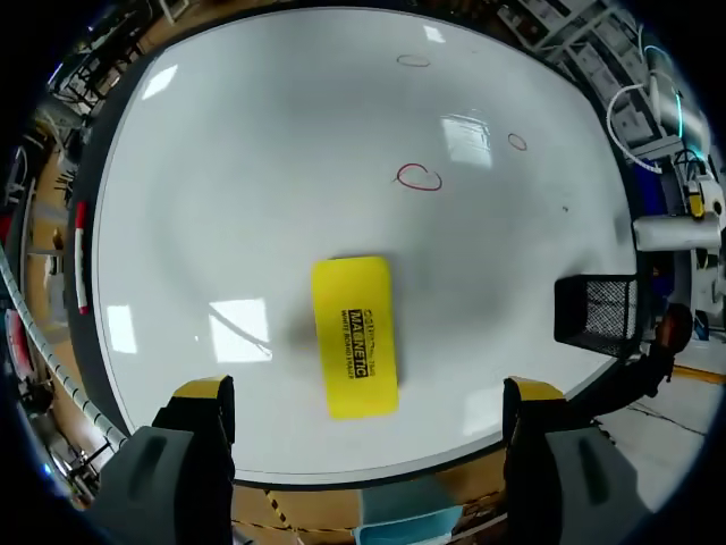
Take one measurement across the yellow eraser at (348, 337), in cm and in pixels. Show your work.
Real span ≈ 4.7 cm
Edges: (318, 340), (392, 335)
Span in the image = √((392 - 318)² + (340 - 335)²) = 74 px
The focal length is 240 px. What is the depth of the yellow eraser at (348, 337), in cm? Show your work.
Depth = focal length × real span / span in the image = 240 × 4.7 / 74 = 15.2 cm
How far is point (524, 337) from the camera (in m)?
0.196
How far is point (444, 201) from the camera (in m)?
0.184
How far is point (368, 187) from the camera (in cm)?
17.4
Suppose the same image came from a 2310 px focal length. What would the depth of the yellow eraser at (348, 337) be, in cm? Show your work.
Depth = focal length × real span / span in the image = 2310 × 4.7 / 74 = 146.7 cm
